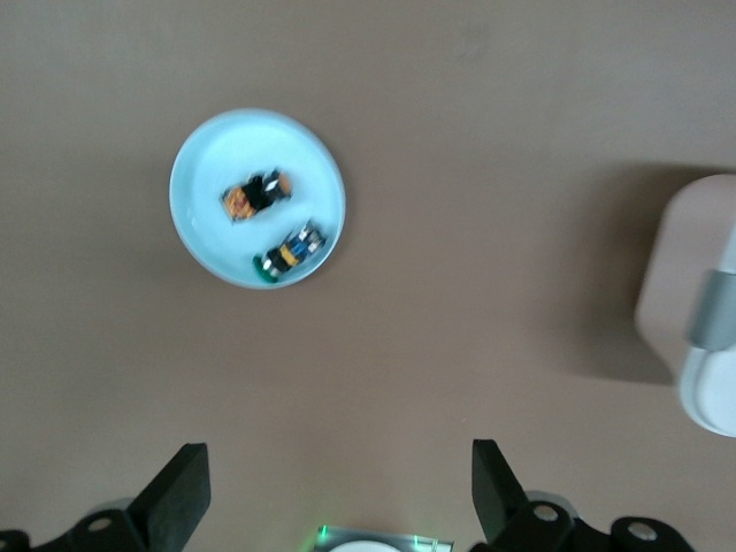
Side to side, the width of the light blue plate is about 18.5 centimetres.
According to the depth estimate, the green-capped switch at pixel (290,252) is 46.0 centimetres from the camera.
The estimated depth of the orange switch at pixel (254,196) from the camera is 45.0 centimetres.
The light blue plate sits 49.0 centimetres from the camera.
